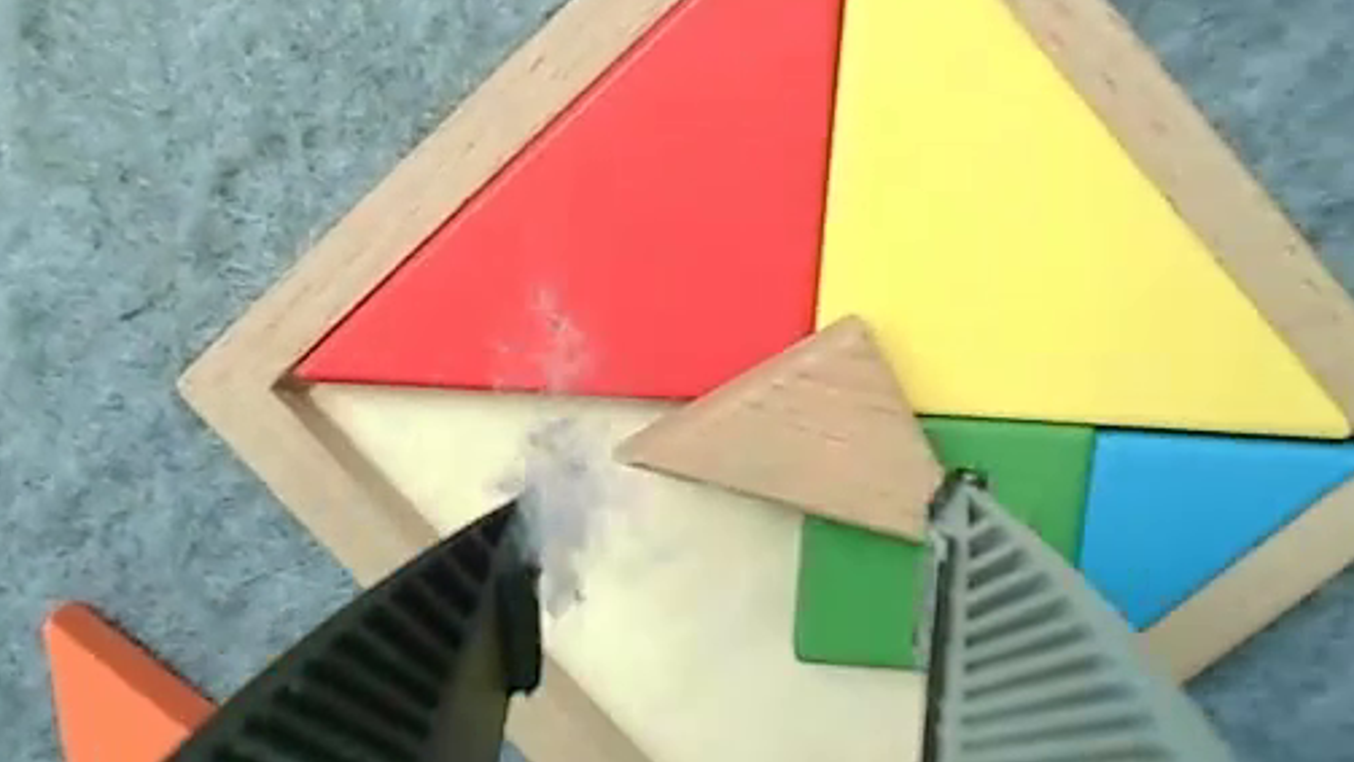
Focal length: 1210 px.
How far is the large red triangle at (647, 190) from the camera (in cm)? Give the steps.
True size ≈ 4.0 cm
Edge pixels: (571, 109), (789, 340)
Size in the image = sqrt((789 - 571)^2 + (340 - 109)^2) = 318 px
Depth = focal length * true size / size in the image = 1210 * 4.0 / 318 = 15.2 cm
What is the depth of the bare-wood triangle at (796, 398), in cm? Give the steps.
True size ≈ 2.2 cm
Edge pixels: (769, 500), (814, 334)
Size in the image = sqrt((814 - 769)^2 + (500 - 334)^2) = 172 px
Depth = focal length * true size / size in the image = 1210 * 2.2 / 172 = 15.5 cm
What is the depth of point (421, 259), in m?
0.157
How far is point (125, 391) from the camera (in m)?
0.174
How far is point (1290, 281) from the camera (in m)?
0.149
